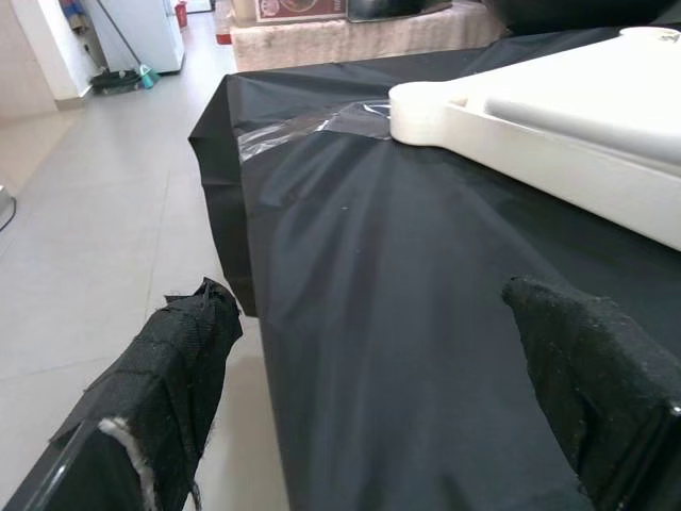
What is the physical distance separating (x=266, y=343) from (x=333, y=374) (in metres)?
0.04

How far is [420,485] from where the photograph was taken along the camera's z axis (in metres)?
0.14

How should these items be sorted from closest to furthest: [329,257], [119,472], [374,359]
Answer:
[119,472]
[374,359]
[329,257]

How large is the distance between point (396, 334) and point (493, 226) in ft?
0.34

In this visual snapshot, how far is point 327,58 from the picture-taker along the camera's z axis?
3.075 ft

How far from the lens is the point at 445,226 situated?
25.7 centimetres

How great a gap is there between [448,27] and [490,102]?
780mm

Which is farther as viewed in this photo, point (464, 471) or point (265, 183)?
point (265, 183)

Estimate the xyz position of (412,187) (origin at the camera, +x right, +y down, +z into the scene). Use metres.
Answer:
(0.046, -0.047, 0.297)

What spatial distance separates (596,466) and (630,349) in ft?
0.07

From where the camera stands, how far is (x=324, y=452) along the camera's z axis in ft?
0.49

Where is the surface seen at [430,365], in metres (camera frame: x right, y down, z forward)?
(0.034, 0.043, 0.174)

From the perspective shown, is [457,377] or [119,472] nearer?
[119,472]

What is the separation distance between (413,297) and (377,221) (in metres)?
0.07

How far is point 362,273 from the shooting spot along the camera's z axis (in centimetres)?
22.6

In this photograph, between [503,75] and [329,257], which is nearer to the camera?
[329,257]

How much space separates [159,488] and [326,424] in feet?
0.32

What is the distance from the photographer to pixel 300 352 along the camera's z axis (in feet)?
0.61

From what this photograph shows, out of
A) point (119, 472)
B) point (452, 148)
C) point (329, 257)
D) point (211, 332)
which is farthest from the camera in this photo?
point (452, 148)

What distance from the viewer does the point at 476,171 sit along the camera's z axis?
1.028 ft

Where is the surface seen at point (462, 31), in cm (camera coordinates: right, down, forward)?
(25.7, -49.4, 94.8)

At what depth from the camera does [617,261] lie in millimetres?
224

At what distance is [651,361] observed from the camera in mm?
65
